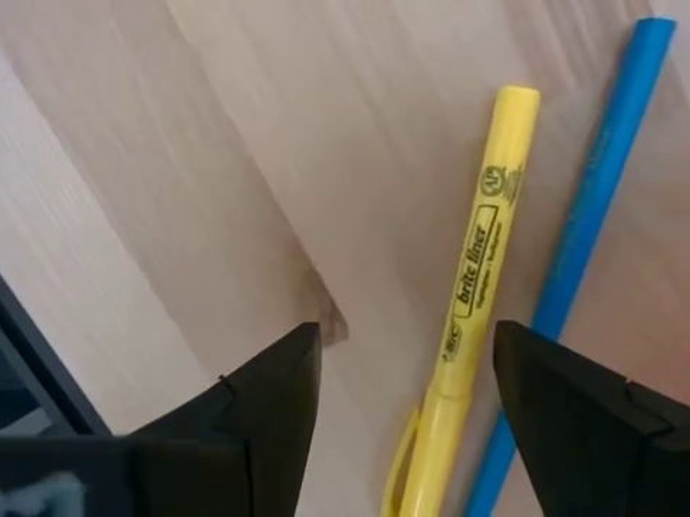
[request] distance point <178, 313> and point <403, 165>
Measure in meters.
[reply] It's about 0.078 m.
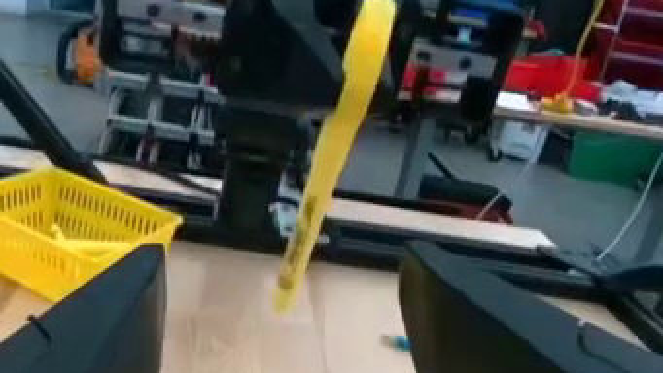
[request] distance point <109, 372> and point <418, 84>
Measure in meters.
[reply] It's about 0.257 m.
